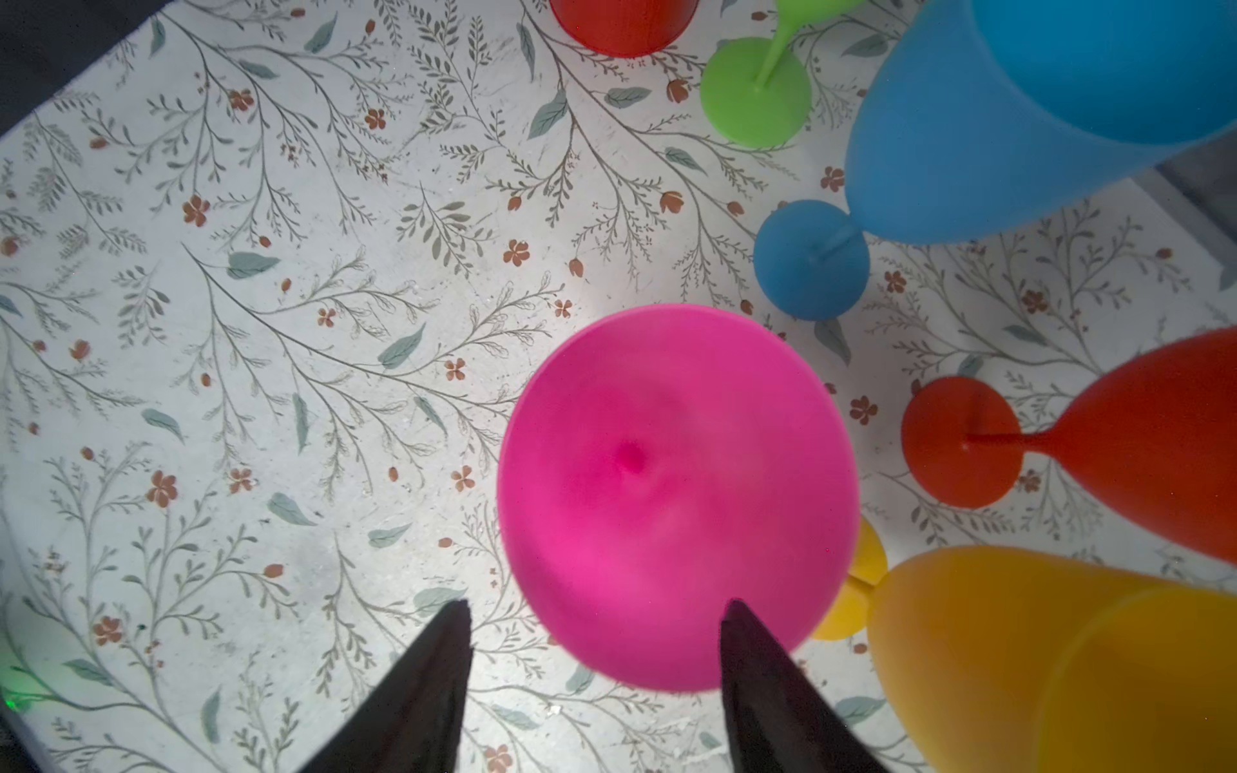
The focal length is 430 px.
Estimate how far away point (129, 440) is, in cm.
26.1
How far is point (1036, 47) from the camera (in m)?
0.156
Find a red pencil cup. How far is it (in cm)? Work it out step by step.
Position in the image: (620, 28)
Endpoints: (564, 28), (685, 28)
Size in the image = 685 - 564 = 121 px
Real size ≈ 8.0 cm
Depth = focal length * real size / size in the image = 430 * 8.0 / 121 = 28.4 cm
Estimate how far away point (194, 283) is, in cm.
27.3
